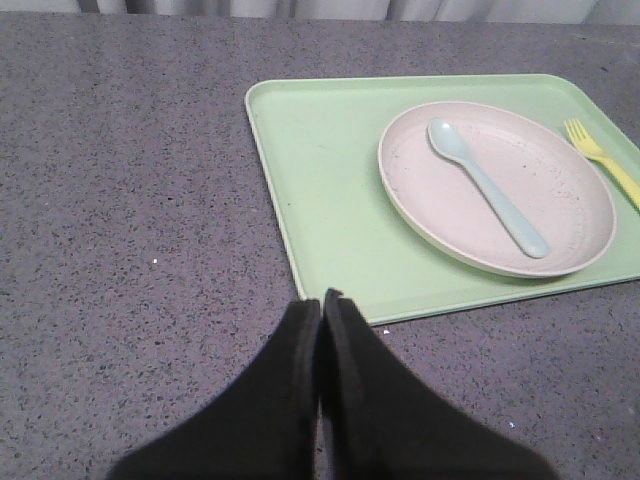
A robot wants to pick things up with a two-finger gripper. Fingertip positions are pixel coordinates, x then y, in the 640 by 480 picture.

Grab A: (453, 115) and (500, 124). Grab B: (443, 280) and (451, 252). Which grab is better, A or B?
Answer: B

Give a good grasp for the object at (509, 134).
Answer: [[454, 196], [513, 191]]

